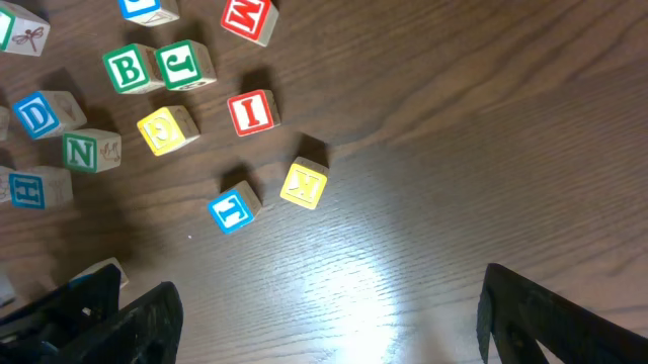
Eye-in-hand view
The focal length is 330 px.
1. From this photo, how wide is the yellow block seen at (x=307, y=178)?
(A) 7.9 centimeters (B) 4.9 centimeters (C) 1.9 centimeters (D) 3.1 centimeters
D
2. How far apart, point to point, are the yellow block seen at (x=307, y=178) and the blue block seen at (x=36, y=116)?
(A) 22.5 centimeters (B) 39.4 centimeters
A
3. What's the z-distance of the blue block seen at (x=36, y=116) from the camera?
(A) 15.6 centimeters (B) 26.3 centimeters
B
